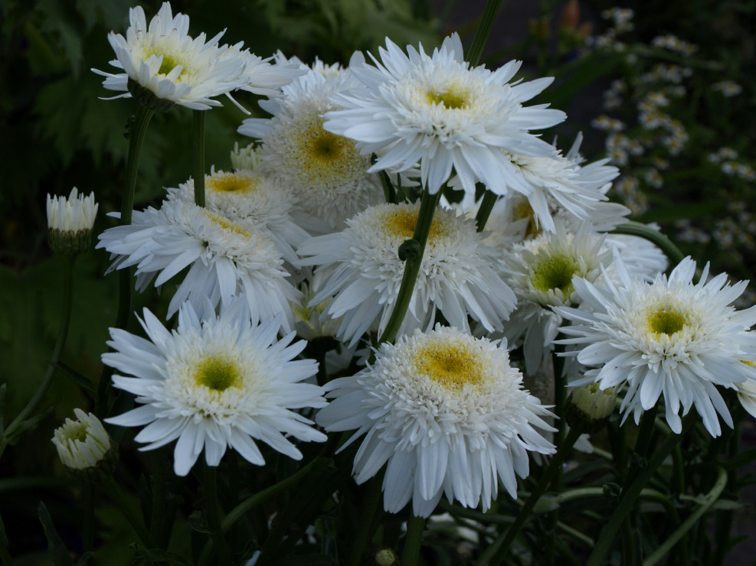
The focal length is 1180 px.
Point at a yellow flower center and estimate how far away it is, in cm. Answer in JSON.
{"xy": [408, 223], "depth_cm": 51.4}
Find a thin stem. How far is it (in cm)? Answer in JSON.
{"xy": [412, 267], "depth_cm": 47.4}
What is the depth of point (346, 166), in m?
0.54
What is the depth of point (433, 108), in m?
0.46
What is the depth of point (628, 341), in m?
0.49
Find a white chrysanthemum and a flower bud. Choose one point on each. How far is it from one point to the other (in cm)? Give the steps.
White chrysanthemum: pixel (443, 114), depth ≈ 45.7 cm
Flower bud: pixel (85, 447), depth ≈ 47.5 cm
Gap in the image plane ≈ 19.5 cm
Depth gap = 47.5 − 45.7 = 1.8 cm
Total distance = √(gap in the image plane² + depth gap²) = √(19.5² + 1.8²) = 19.6 cm
